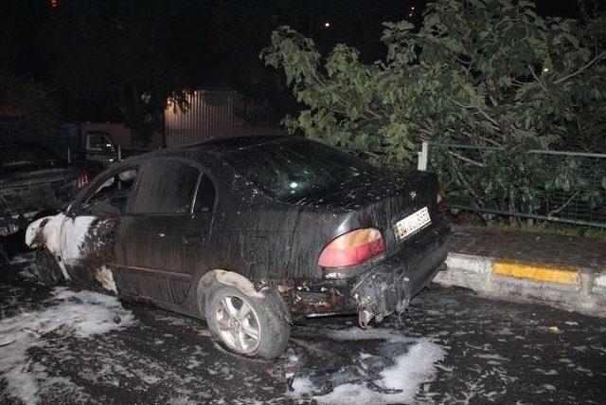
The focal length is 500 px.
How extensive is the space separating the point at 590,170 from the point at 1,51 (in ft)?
77.7

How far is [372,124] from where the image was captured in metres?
6.86

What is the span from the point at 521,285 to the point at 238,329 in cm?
274

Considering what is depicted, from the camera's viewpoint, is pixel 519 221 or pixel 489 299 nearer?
pixel 489 299

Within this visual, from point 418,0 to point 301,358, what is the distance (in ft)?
86.8

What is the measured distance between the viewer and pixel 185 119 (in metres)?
22.5

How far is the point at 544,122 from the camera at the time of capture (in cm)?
598

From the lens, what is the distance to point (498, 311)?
14.7 feet

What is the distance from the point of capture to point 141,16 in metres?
19.3

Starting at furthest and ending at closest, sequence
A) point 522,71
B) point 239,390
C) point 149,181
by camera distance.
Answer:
point 522,71 > point 149,181 > point 239,390

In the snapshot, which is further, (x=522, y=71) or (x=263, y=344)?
(x=522, y=71)

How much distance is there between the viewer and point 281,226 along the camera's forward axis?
3.44 m

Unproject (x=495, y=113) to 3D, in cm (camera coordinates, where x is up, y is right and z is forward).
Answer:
(109, 236, 611)

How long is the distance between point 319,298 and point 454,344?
123 cm

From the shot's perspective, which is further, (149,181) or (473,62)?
(473,62)

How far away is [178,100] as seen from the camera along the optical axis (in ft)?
67.7

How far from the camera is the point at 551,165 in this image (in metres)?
5.67

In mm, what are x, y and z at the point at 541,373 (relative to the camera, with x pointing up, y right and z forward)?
(-1158, 1617, 3391)

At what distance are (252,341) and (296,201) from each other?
3.83 ft

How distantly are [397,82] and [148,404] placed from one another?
4.65 meters

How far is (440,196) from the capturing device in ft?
14.3

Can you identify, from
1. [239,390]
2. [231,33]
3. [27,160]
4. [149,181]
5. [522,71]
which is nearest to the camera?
[239,390]

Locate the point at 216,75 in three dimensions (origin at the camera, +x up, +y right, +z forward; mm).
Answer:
(6000, -4097, 23609)
